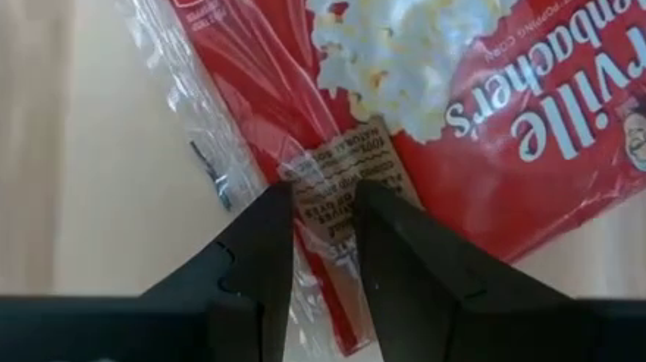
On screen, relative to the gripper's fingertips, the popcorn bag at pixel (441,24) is higher.
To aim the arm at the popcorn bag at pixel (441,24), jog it 2.6 cm to the right and 3.8 cm up.
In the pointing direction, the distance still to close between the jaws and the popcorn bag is 1.4 cm.
